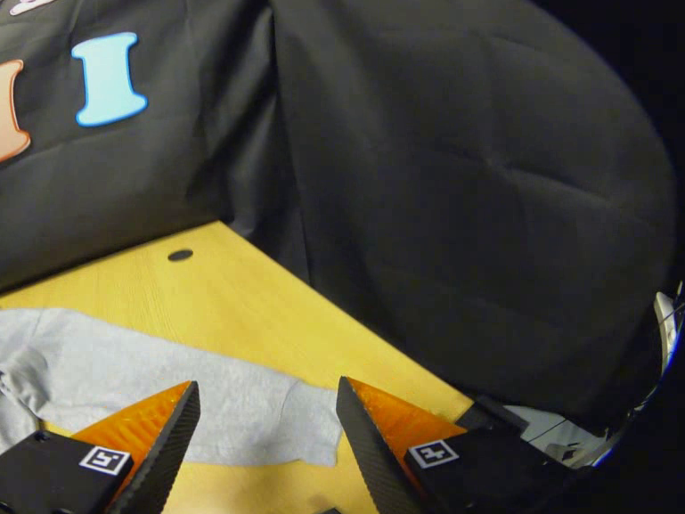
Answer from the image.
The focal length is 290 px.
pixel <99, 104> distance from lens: 37.3 cm
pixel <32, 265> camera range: 34.7 cm
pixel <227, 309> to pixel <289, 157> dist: 62.1 cm
